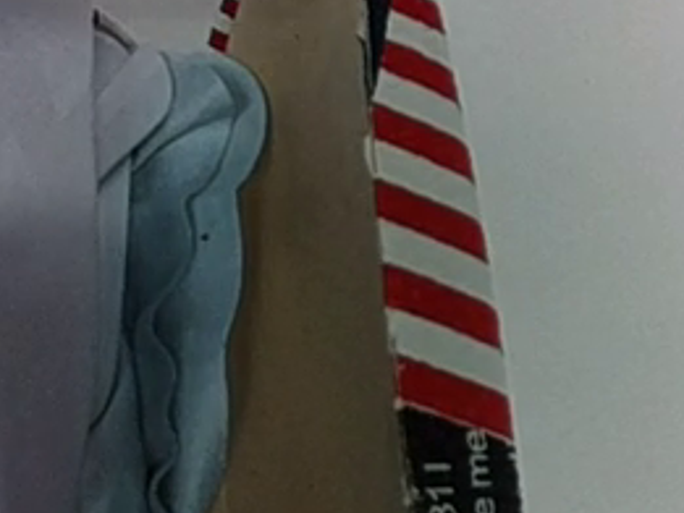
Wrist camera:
> Find the distance between the surface at <365, 129> and the camera. Round it.
0.08 metres
> Is the surface at <449, 95> farther from the camera than the surface at <43, 174>? Write 1 for yes and 0 for no.
0
> Could you work out the distance between the surface at <137, 218> and the surface at <397, 66>? Round it.
0.05 metres
> What's the depth to the surface at <45, 488>? Round it.
0.09 metres
> Looking at this photo, what's the depth of the surface at <137, 218>? Round it.
0.12 metres
> How far away from the viewer does the surface at <268, 388> sit? Round it.
0.11 metres
> Let me check the distance from the surface at <43, 174> to the surface at <45, 488>. Round it.
0.04 metres
